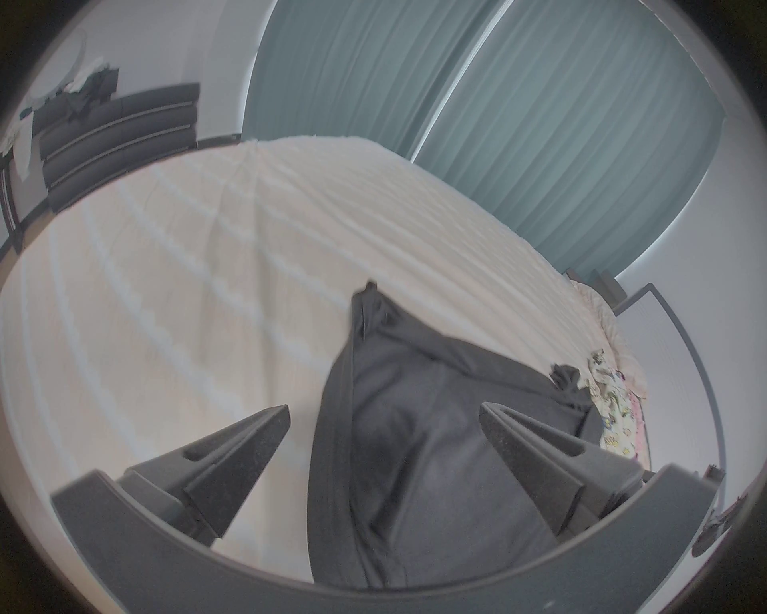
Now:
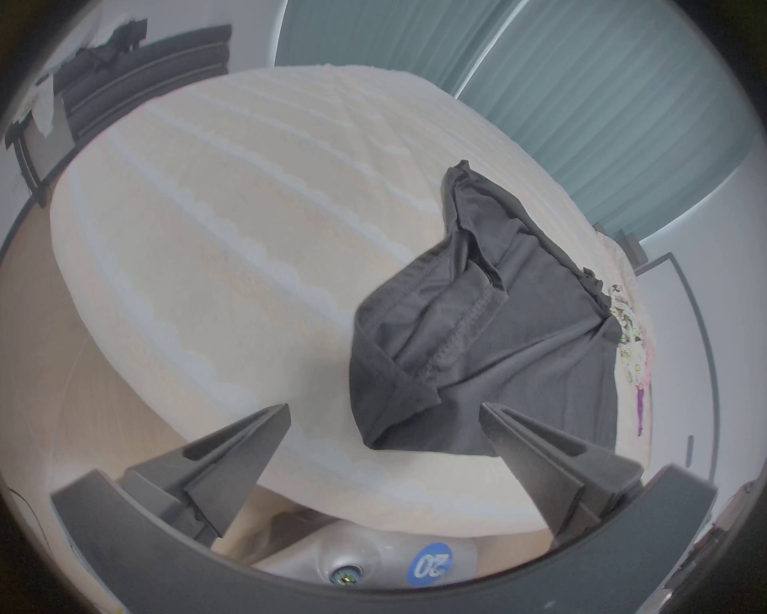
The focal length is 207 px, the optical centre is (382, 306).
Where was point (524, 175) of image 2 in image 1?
[477, 251]
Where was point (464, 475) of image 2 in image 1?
out of view
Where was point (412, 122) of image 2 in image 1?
[311, 222]
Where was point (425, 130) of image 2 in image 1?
[326, 232]
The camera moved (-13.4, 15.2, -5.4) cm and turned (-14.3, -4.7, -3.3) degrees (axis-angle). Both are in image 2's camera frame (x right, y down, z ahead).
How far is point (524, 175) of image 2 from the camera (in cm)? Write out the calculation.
Match in image 1: (477, 251)
Lens distortion: too large to triangulate
Estimated depth ≈ 48.8 cm
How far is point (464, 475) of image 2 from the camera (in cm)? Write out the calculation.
Match in image 1: out of view, so can't triangulate
Estimated depth ≈ 12.0 cm
